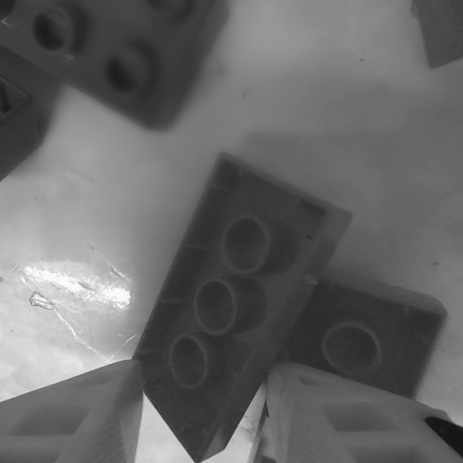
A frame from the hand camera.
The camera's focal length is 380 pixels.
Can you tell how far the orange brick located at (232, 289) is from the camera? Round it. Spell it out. eight centimetres
